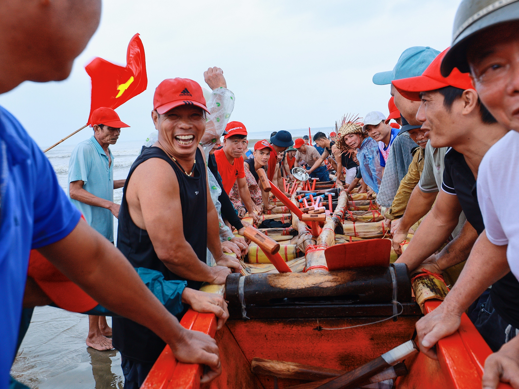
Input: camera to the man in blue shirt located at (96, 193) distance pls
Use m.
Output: 2.53
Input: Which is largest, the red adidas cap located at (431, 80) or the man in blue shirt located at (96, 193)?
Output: man in blue shirt
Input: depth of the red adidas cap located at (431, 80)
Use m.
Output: 1.31
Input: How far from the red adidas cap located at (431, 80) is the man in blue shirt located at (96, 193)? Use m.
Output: 2.01
